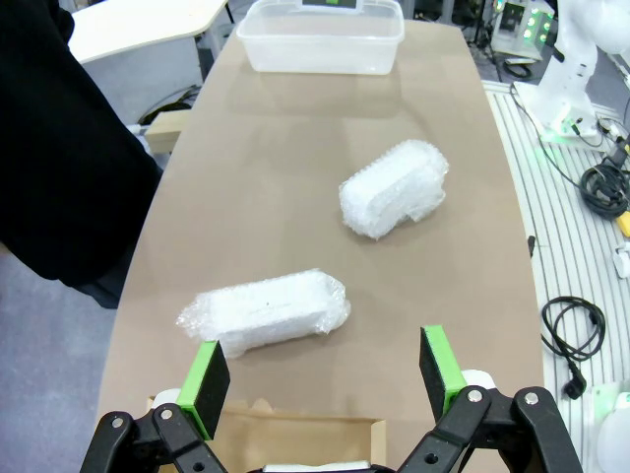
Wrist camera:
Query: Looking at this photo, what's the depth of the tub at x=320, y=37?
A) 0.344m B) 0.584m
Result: B
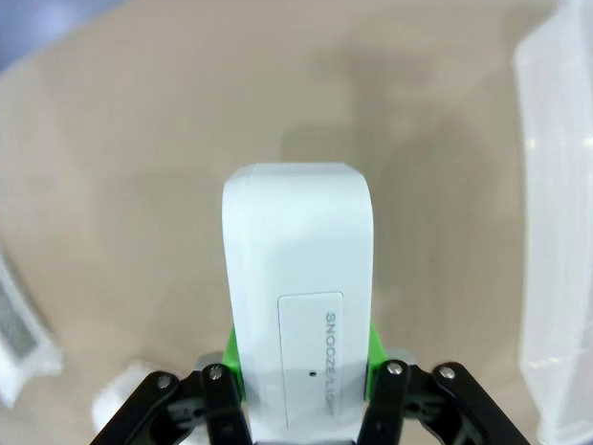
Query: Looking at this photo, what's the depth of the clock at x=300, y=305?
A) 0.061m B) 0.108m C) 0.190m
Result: B
